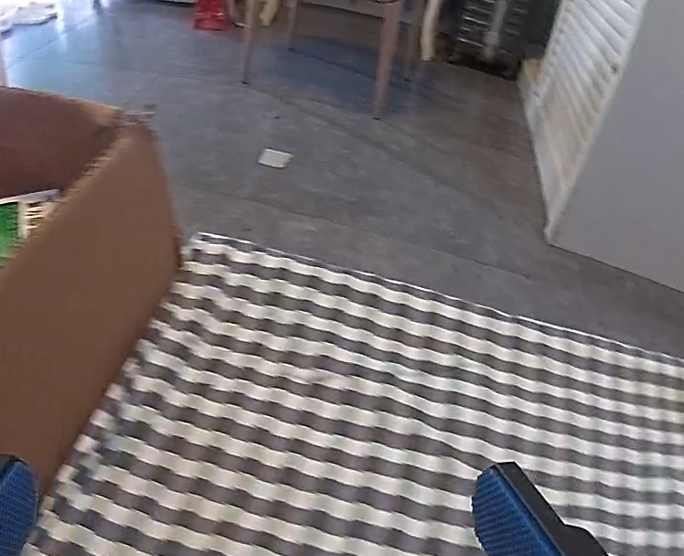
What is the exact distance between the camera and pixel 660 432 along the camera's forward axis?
331 millimetres

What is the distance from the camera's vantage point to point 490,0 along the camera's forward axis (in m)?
2.027

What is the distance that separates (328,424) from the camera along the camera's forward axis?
0.297 meters

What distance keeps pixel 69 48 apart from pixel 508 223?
1.702m

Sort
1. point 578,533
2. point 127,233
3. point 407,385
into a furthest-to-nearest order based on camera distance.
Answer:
point 407,385 → point 127,233 → point 578,533

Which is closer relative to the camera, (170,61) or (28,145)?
(28,145)

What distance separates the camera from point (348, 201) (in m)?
1.361

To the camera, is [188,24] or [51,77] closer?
[51,77]

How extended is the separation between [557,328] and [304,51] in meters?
1.933

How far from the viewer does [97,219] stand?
0.253 meters

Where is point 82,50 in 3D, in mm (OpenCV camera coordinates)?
(-950, -881, 1857)

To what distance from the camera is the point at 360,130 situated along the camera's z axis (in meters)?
1.639

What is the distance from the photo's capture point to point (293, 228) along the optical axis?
1.249 m

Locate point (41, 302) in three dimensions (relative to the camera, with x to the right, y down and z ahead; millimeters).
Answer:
(-128, 10, 218)

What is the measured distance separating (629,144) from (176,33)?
173.0cm

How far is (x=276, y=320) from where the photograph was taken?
0.340m

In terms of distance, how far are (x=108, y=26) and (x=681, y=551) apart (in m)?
2.473
